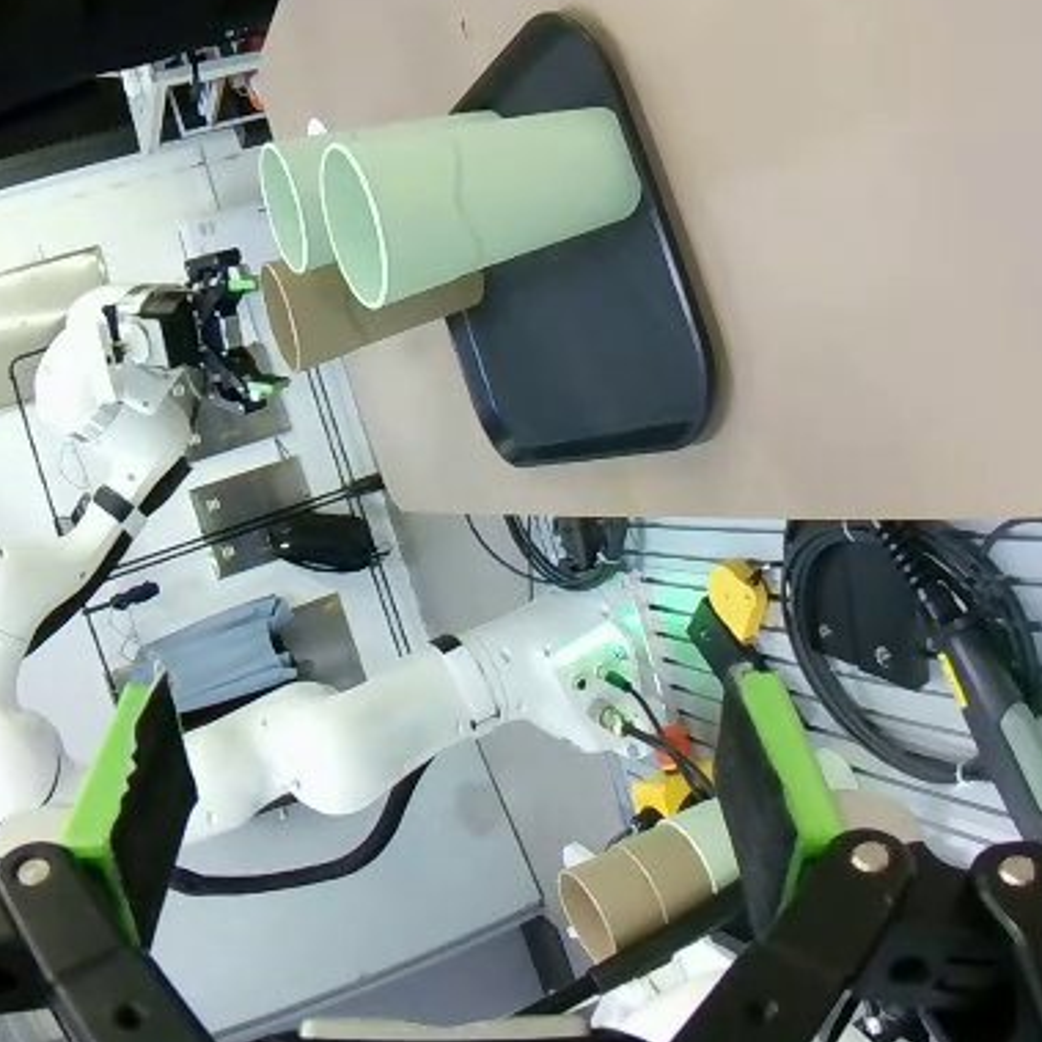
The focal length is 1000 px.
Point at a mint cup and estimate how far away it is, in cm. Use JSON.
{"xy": [422, 204], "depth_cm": 47.0}
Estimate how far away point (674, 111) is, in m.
0.482
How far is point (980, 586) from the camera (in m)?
0.554
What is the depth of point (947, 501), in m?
0.387
